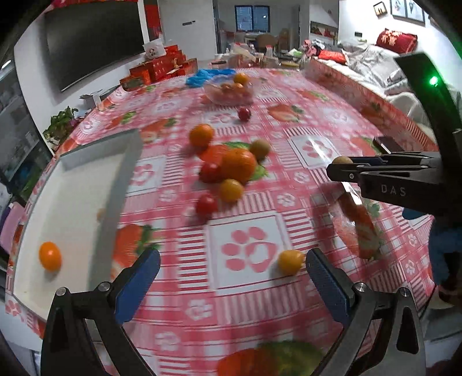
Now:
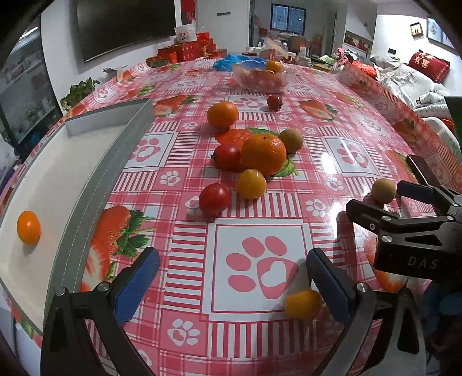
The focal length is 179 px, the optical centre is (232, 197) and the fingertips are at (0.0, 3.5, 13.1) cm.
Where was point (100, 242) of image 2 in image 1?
[120, 255]
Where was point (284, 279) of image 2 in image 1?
[267, 256]
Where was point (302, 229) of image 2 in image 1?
[276, 218]
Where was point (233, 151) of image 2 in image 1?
[214, 166]
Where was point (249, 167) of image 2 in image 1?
[228, 178]
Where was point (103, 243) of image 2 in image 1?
[123, 255]
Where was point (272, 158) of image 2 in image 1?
[244, 168]
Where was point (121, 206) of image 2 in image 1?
[132, 224]
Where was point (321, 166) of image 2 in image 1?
[289, 165]
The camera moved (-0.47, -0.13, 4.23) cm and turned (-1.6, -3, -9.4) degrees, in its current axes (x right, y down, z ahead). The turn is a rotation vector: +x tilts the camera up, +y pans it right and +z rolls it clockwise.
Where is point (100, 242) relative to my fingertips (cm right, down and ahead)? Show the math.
In image 1: (120, 255)
Lens distortion: too large to triangulate
Depth by eye ≈ 11.7 cm
Right of the camera ≈ -11.2 cm
Down from the camera ≈ 3.8 cm
From the fingertips = (right, down, depth) − fingertips = (-11.2, 3.8, 11.7) − (0.0, 3.5, 13.1) = (-11.2, 0.3, -1.4) cm
Between the fingers? no
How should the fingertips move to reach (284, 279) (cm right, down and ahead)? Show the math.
In image 1: (267, 256)
Lens distortion: too large to triangulate
Depth by eye ≈ 10.5 cm
Right of the camera ≈ 3.4 cm
Down from the camera ≈ 5.3 cm
From the fingertips = (right, down, depth) − fingertips = (3.4, 5.3, 10.5) − (0.0, 3.5, 13.1) = (3.4, 1.8, -2.6) cm
Between the fingers? maybe
